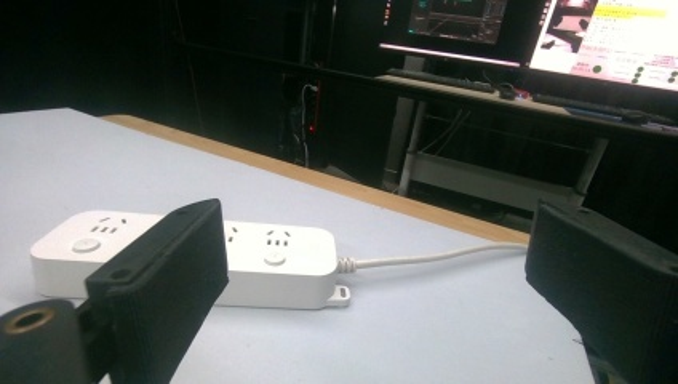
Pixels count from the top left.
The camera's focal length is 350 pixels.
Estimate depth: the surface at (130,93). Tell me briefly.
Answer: Around 119 cm.
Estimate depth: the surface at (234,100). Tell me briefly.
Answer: Around 151 cm.
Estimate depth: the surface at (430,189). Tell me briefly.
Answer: Around 186 cm.
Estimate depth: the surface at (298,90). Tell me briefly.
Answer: Around 183 cm.
